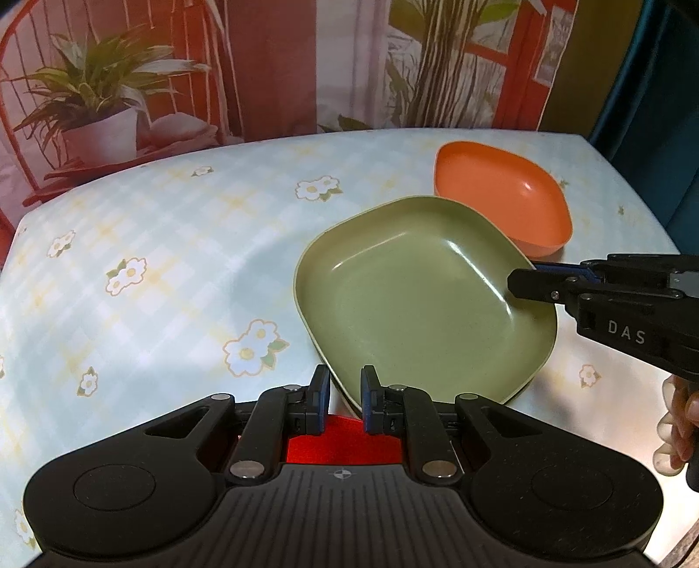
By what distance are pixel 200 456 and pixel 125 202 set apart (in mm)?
342

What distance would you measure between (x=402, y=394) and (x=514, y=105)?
51.9 centimetres

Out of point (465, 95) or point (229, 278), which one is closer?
point (229, 278)

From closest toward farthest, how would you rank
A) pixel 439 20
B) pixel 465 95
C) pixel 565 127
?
1. pixel 439 20
2. pixel 465 95
3. pixel 565 127

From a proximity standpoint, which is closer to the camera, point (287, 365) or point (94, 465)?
point (94, 465)

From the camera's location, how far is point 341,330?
0.612 ft

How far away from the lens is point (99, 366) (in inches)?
7.86

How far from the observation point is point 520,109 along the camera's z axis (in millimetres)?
413

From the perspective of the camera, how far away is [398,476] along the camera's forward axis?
5.9 centimetres

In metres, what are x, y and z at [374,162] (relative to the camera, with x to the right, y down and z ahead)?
(0.034, -0.142, 0.332)

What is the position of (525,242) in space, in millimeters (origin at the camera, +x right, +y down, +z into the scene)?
(147, -42, 234)

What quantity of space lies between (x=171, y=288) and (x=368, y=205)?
0.612ft

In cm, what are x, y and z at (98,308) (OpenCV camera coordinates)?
(-21.2, 1.2, 22.5)

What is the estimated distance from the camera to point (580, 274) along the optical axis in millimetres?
151

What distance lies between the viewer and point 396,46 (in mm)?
331

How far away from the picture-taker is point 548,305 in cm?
17.3

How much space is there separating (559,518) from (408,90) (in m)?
0.48

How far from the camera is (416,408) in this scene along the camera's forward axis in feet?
0.29

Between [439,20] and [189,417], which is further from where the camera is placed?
[439,20]

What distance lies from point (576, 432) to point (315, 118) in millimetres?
476

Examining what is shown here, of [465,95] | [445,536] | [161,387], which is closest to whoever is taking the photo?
[445,536]

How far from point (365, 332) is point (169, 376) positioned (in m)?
0.14

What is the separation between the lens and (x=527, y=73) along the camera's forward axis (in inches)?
14.05
